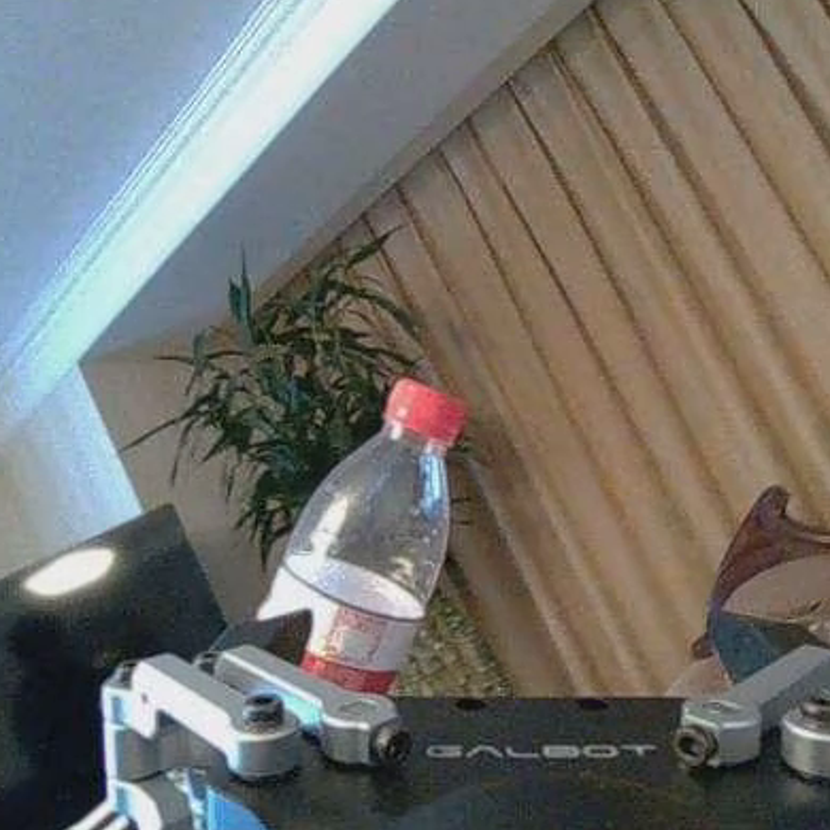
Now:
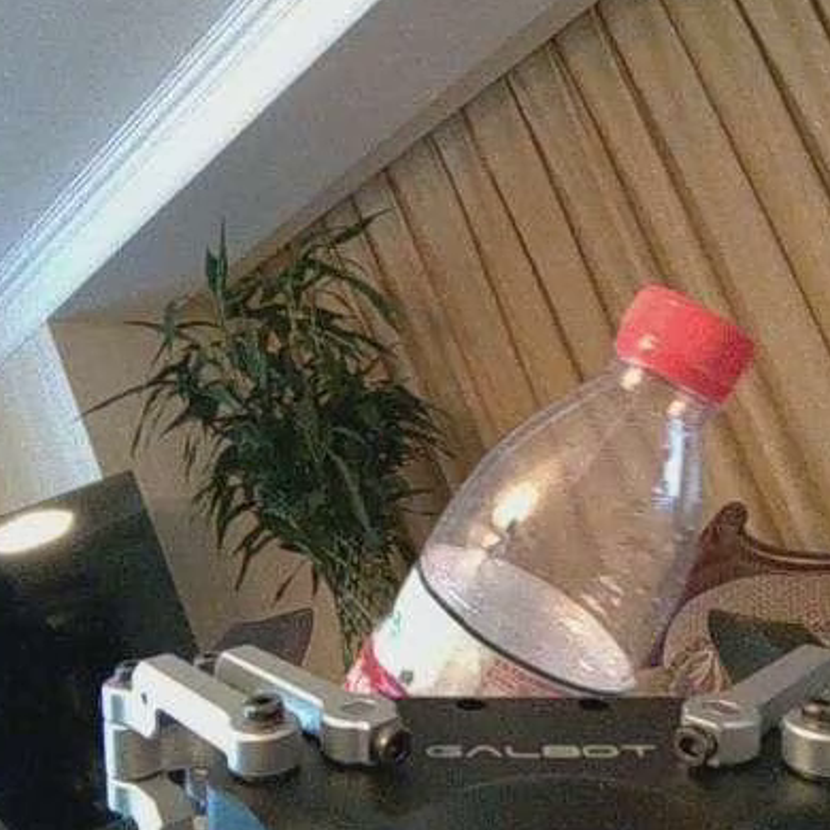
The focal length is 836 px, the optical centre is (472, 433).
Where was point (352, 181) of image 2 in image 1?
[364, 201]
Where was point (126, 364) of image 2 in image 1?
[159, 399]
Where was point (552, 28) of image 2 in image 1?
[550, 31]
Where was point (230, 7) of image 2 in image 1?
[234, 41]
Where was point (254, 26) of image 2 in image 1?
[259, 57]
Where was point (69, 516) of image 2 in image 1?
[112, 553]
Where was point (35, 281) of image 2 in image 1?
[63, 325]
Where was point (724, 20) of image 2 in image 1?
[722, 8]
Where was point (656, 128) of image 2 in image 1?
[662, 121]
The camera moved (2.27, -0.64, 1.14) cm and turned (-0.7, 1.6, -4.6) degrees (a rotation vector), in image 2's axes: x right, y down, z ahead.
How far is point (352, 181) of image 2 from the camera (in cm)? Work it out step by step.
In image 1: (364, 201)
Lens distortion: small
Without the rotation = (364, 201) rotated by (0.7, -1.6, 4.6) degrees = (359, 180)
Shift in x = 359 - 352 = 7 px, too small to triangulate
Estimated depth ~ 291.3 cm
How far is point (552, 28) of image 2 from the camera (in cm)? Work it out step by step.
In image 1: (550, 31)
Lens distortion: small
Without the rotation = (550, 31) rotated by (0.7, -1.6, 4.6) degrees = (559, 26)
Shift in x = 559 - 552 = 7 px, too small to triangulate
Estimated depth ~ 246.4 cm
